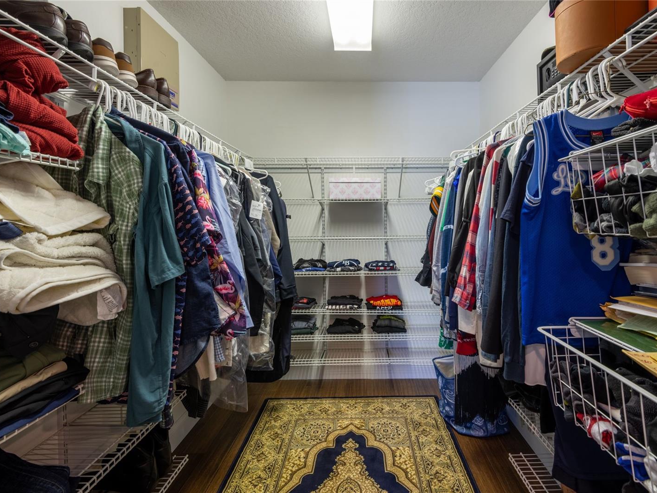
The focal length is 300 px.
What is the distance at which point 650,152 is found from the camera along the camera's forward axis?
0.64 meters

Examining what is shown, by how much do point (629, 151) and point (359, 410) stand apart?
200 centimetres

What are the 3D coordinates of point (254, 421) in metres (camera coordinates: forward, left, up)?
(2.02, 0.49, -1.17)

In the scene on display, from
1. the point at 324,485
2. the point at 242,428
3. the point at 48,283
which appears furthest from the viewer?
the point at 242,428

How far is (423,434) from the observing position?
1829 mm

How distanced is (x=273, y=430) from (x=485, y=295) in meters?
1.57

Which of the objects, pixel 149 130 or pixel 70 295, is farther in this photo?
pixel 149 130

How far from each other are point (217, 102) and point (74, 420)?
237 centimetres

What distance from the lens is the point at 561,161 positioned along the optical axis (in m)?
0.94

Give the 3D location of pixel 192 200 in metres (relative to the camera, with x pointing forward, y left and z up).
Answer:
(1.02, 0.46, 0.15)

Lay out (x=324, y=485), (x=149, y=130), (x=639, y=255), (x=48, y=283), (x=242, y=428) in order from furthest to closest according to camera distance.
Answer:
(x=242, y=428), (x=324, y=485), (x=149, y=130), (x=639, y=255), (x=48, y=283)

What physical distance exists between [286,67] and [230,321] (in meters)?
2.22

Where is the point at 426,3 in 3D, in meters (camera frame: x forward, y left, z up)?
(1.79, -0.59, 1.45)

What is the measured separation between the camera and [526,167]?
1.02m

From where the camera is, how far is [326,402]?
2.23 metres

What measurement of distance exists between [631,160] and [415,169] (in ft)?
6.50

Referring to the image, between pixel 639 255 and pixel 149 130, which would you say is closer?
pixel 639 255

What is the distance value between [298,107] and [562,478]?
2.87 metres

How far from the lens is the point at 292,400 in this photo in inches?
89.4

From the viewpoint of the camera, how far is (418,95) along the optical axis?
2.70 metres

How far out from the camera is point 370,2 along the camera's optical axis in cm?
165

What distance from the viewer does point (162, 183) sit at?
0.95 metres
